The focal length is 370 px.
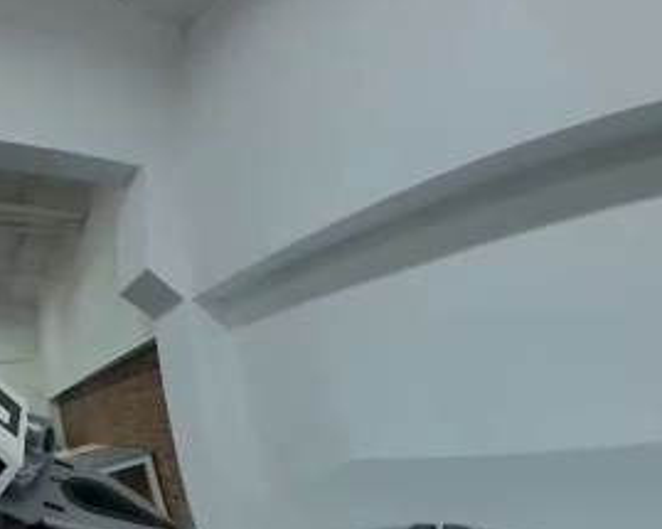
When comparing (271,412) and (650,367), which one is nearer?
(650,367)

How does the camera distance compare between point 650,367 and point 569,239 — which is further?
point 569,239

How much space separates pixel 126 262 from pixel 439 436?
1680 millimetres

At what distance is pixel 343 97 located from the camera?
1.225m

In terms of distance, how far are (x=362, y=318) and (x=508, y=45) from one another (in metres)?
0.920

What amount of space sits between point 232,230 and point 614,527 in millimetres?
1543

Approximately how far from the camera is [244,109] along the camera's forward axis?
1.618m

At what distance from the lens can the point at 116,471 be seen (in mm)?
2620

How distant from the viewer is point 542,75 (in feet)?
2.581

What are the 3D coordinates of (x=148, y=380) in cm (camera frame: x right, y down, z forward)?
(-131.6, 75.7, 254.7)

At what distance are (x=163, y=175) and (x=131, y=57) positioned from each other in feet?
2.555

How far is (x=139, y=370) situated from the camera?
8.765ft

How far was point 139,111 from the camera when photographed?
1.929 metres

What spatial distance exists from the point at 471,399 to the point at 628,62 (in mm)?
958

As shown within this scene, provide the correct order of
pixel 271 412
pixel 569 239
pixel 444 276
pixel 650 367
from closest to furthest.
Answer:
1. pixel 650 367
2. pixel 569 239
3. pixel 444 276
4. pixel 271 412

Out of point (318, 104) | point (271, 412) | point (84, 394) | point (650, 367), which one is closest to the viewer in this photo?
point (650, 367)

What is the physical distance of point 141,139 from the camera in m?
1.887

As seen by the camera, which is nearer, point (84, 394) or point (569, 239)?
point (569, 239)

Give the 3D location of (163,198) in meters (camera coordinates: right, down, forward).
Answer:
(-0.799, -0.329, 1.826)

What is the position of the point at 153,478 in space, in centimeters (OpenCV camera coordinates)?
(-138.4, 147.7, 244.8)

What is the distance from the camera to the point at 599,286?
2.489ft

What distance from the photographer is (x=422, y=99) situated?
3.324 feet

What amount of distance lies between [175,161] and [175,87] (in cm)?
51.4
